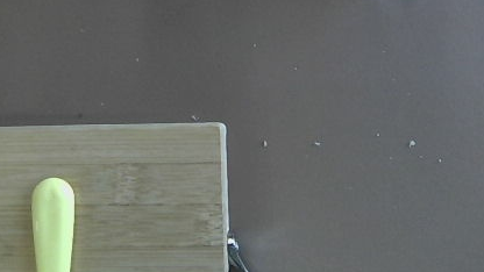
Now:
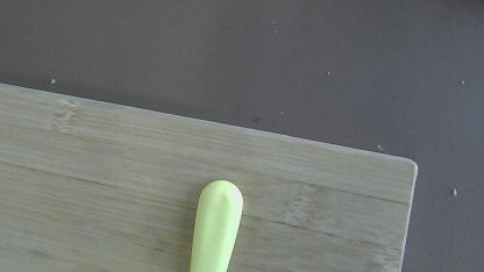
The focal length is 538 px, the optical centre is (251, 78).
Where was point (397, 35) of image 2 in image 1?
[190, 14]
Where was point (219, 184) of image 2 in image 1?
[47, 182]
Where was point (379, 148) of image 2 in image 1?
[194, 118]
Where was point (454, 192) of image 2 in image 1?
[264, 143]
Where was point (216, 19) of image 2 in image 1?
[25, 29]
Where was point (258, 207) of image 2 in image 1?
[90, 195]
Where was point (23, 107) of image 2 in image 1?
out of view
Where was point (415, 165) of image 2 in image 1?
[223, 127]
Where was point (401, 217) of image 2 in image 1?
[218, 176]
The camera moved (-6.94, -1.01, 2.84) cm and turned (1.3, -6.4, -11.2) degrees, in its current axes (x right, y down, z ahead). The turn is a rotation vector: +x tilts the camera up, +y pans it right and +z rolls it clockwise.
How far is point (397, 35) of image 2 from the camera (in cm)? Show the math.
In image 1: (190, 14)
Lens distortion: small
With the camera's turn undone = (190, 14) rotated by (-1.3, 6.4, 11.2) degrees = (262, 22)
Shift in x = 262 - 397 = -135 px
Pixels from centre = 262 - 251 = 11 px
Depth = (focal length * move right - pixels from centre * move ahead) / shift = (538 * (-6.94) - 11 * 2.84) / (-135) = (-3733.72 - 31.24) / (-135) = -3764.96 / (-135) = 27.9 cm
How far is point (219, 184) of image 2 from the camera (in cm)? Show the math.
In image 1: (47, 182)
Lens distortion: small
With the camera's turn undone = (47, 182) rotated by (-1.3, 6.4, 11.2) degrees = (96, 156)
Shift in x = 96 - 219 = -123 px
Pixels from centre = 96 - 251 = -155 px
Depth = (focal length * move right - pixels from centre * move ahead) / shift = (538 * (-6.94) - (-155) * 2.84) / (-123) = (-3733.72 - (-440.2)) / (-123) = -3293.52 / (-123) = 26.8 cm
